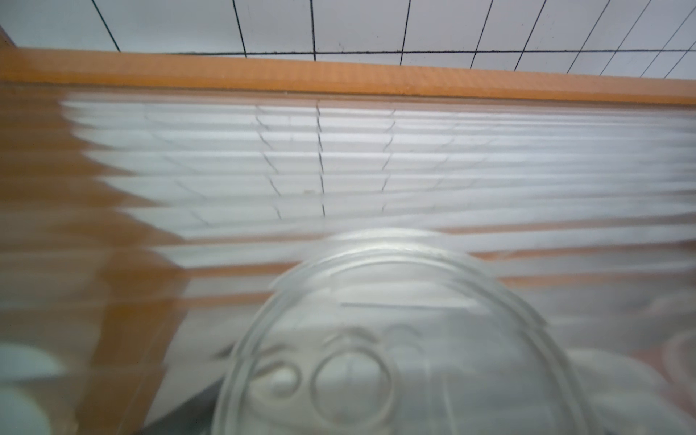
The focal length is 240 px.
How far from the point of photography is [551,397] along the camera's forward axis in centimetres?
8.2

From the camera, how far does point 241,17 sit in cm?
19.6

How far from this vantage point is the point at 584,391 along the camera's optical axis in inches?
2.90

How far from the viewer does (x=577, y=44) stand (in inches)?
10.70

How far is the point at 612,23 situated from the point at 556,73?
68mm

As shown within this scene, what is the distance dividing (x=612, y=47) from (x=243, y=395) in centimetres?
47.1

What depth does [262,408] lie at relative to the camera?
9.2cm

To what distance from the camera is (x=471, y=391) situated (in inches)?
4.00

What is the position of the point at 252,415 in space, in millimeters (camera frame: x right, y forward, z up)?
(-28, 67, -51)

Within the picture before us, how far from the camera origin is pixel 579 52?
280 mm

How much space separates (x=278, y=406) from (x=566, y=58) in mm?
404

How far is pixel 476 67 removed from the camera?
251 millimetres

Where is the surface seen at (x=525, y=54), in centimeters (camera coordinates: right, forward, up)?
(17.9, 25.9, 16.2)

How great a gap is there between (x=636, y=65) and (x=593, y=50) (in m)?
0.108

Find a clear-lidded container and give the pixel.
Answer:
(395, 357)
